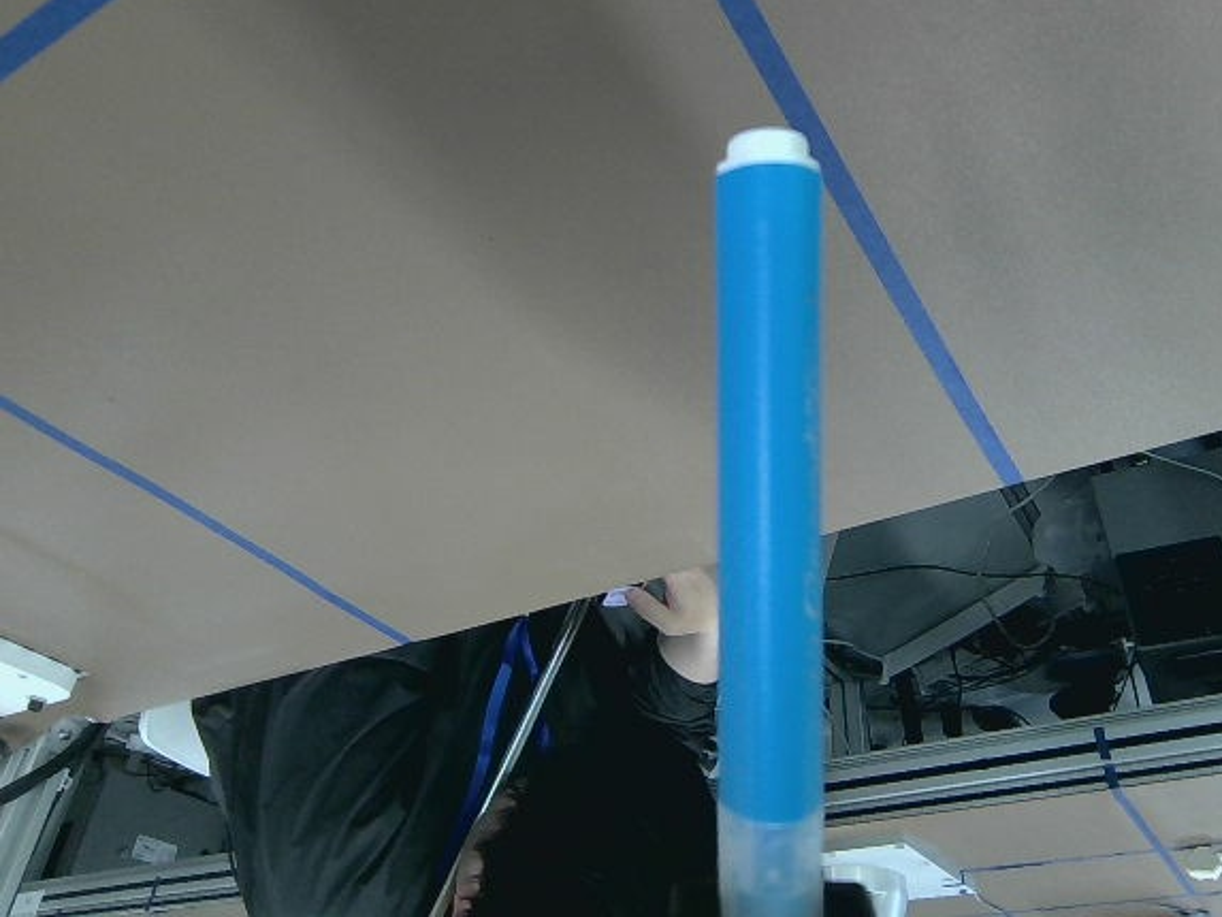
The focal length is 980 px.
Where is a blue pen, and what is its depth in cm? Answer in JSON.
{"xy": [768, 493], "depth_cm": 11.6}
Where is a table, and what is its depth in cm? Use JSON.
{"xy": [387, 320], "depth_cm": 42.3}
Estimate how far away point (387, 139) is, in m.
0.349
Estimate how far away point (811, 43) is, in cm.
31.7
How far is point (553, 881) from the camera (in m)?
0.729
